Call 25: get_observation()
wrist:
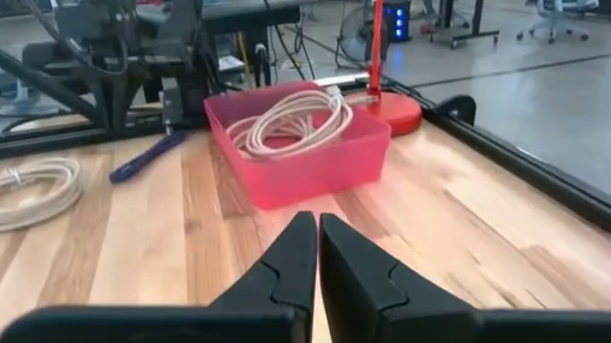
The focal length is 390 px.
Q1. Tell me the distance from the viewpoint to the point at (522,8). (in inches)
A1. 215

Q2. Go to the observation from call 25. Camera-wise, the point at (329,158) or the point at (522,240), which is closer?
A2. point at (522,240)

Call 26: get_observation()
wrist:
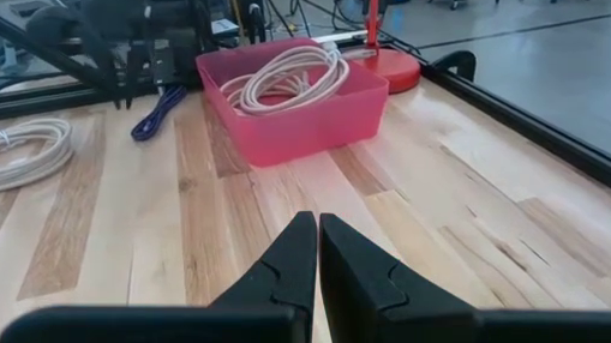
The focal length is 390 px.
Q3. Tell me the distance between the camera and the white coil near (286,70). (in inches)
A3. 22

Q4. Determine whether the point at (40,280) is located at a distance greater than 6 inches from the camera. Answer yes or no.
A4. yes

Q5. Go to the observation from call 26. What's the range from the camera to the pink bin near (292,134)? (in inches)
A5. 17

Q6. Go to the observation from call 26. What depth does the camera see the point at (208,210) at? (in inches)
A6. 15

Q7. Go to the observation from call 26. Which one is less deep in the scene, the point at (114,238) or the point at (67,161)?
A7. point at (114,238)

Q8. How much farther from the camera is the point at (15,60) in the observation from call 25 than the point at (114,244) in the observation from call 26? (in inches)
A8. 8

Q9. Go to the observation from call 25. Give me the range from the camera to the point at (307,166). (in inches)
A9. 17

